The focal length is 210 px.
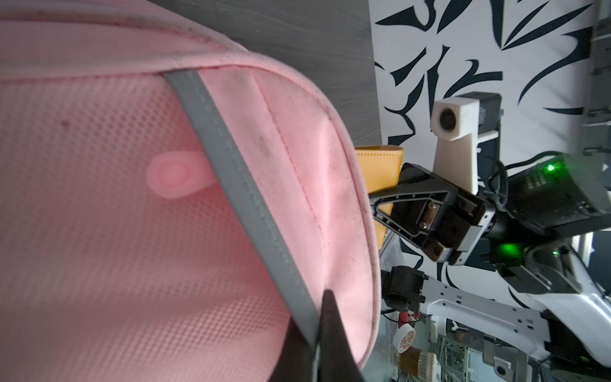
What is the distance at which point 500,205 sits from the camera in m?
0.209

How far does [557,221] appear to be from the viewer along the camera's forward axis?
19.2cm

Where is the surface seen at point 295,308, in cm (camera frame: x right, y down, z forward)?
(-0.5, 3.9, 7.0)

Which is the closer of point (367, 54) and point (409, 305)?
point (409, 305)

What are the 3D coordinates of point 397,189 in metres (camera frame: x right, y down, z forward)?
(0.077, 0.005, 0.196)

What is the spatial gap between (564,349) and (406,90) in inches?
24.04

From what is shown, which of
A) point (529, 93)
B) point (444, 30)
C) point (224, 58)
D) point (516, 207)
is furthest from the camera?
point (444, 30)

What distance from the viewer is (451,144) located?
198 mm

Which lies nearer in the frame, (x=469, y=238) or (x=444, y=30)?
(x=469, y=238)

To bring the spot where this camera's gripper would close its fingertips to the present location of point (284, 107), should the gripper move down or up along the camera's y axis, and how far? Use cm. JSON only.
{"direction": "up", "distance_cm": 7.8}

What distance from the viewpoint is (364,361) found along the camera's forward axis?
112mm

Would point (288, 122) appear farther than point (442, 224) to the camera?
No

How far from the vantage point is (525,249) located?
0.746ft

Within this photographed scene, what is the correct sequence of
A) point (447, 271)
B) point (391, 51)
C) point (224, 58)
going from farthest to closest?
point (447, 271) > point (391, 51) > point (224, 58)

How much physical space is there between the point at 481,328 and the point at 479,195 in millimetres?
347

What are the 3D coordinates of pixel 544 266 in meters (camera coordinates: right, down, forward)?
(0.239, 0.082, 0.221)

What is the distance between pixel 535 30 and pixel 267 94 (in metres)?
0.705

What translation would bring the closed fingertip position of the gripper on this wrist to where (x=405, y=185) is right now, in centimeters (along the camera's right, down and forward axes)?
(8.7, -4.8, 10.4)

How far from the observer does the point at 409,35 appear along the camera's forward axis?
0.610 metres

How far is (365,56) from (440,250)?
54.2cm

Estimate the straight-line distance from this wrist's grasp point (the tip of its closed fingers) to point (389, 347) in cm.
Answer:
85.4

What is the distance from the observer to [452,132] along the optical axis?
0.182 m

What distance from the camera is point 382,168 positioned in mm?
189

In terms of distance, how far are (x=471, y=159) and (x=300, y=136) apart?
0.169 meters

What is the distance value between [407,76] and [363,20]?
19.7 centimetres

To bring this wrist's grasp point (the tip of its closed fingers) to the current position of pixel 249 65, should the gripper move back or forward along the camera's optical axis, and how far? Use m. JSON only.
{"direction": "back", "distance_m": 0.022}

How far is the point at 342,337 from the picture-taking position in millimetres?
69
